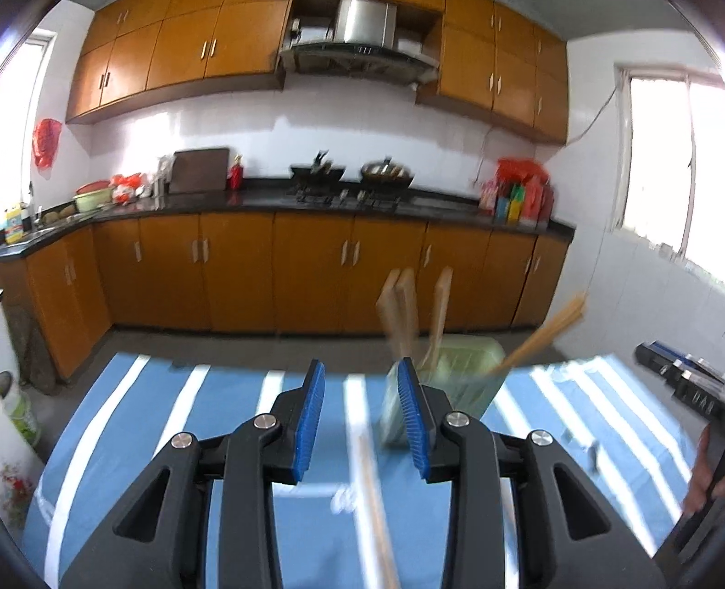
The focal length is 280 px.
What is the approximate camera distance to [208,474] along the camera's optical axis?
0.06m

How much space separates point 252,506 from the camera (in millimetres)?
48

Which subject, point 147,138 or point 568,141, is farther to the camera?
point 568,141

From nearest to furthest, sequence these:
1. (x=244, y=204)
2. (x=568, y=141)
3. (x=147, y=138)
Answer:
(x=244, y=204) < (x=147, y=138) < (x=568, y=141)

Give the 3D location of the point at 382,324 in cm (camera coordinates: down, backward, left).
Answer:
(17.0, -162.2, -11.5)

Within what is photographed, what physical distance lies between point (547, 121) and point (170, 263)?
2539 millimetres

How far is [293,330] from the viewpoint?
60.55 inches

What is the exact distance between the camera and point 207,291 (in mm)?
1334

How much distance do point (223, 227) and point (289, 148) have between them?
2.463 ft

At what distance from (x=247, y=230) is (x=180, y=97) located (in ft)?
3.87

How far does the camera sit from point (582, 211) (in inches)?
58.06

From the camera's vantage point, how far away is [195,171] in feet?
4.84

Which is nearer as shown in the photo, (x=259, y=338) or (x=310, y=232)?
(x=310, y=232)

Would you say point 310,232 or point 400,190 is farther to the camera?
point 400,190

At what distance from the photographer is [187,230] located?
117.5 cm

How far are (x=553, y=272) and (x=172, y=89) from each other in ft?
9.07

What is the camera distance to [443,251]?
1482 mm

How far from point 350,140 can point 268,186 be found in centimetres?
60.7

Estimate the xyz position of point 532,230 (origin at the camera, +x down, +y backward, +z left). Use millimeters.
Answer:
(-419, -1567, -1106)

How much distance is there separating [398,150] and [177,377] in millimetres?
1821

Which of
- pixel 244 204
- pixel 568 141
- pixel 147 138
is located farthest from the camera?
pixel 568 141

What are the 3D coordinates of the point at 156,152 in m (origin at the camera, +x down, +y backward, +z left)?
(-0.985, -1.392, 1.430)

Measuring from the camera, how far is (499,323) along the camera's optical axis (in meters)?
1.79
